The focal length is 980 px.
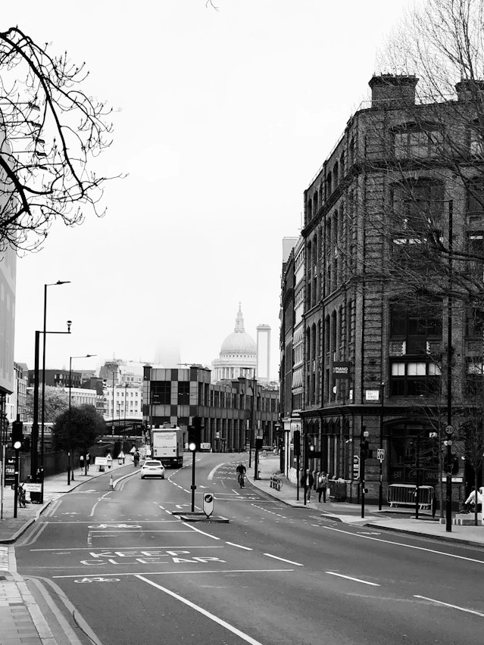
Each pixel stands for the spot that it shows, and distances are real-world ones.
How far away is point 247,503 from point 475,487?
12.5m

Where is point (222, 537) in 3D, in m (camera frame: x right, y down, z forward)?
(-0.60, 6.61, 29.77)

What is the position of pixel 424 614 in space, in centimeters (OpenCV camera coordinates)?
(269, 430, 1422)

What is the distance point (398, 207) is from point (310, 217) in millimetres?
40657

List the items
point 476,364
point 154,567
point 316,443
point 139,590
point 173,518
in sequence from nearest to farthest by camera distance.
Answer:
point 139,590 < point 154,567 < point 173,518 < point 476,364 < point 316,443

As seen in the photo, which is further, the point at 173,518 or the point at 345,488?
the point at 345,488

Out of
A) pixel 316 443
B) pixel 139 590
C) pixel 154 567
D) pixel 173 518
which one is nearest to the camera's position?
pixel 139 590

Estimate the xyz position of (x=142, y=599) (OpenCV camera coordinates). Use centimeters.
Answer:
(-164, 456, 1589)

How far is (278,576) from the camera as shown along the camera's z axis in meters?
19.3

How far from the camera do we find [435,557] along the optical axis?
24406mm

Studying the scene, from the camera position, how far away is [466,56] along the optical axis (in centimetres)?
2972

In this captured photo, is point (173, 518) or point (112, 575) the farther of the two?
point (173, 518)

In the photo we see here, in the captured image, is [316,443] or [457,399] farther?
[316,443]

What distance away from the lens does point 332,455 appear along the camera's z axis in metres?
64.6

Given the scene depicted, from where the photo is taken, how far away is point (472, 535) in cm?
3100

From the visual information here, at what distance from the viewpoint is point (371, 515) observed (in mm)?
44102

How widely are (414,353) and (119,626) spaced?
44.8 m

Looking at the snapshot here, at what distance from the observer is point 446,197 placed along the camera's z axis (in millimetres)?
48880

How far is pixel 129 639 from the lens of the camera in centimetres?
1224

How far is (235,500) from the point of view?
55.6 metres

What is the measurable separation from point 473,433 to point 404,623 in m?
28.7

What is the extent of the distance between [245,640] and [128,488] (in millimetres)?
53381

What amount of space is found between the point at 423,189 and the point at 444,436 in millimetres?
10102
